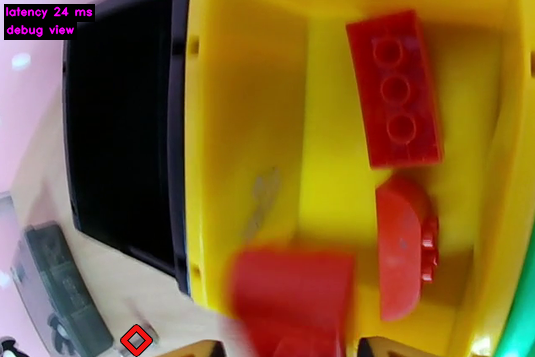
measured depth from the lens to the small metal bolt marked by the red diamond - 314 millimeters
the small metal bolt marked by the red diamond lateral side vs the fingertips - Left
